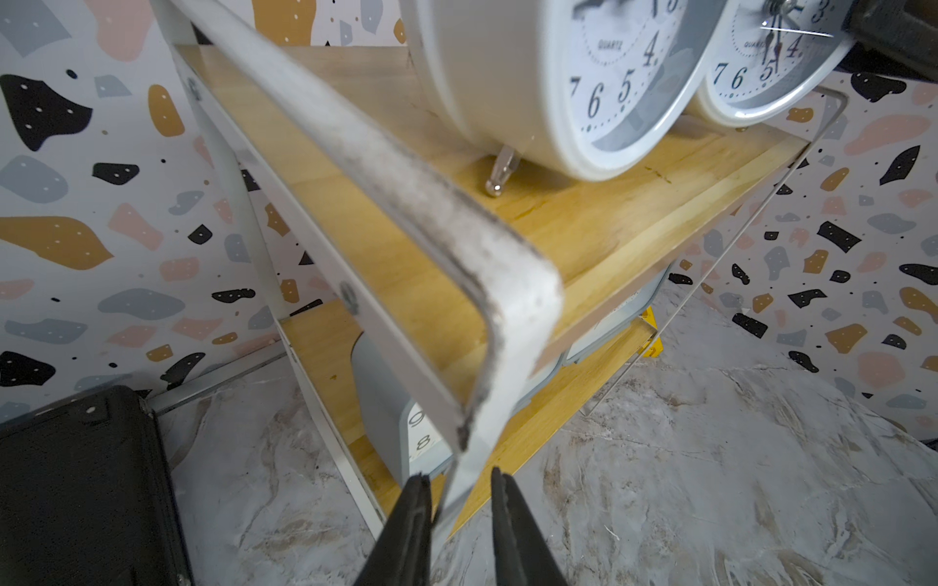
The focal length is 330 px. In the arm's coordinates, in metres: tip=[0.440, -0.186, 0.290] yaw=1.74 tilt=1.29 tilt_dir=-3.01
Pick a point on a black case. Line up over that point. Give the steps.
Black case: pixel (89, 519)
Spot straight below the gripper: (463, 490)
Gap right in the image: about -0.254 m
Gap up in the image: about 0.040 m, after correcting for the viewing angle (in raw pixels, the point is below the landing spot)
Image right, in the arm's axes = (cos(yaw), sin(yaw)) = (cos(1.74), sin(1.74)) = (-0.168, 0.986)
Image up, in the arm's axes = (-sin(yaw), cos(yaw)) = (-0.986, -0.168)
Move = gap right * image right + gap up * image up = -0.254 * (-0.168, 0.986) + 0.040 * (-0.986, -0.168) = (0.003, -0.257) m
New position = tip + move = (0.440, -0.186) + (0.003, -0.257) = (0.443, -0.443) m
Length of the move = sqrt(0.003^2 + (-0.257)^2) = 0.257 m
Lined up before moving (within 0.02 m)? 0.257 >= 0.02, so no
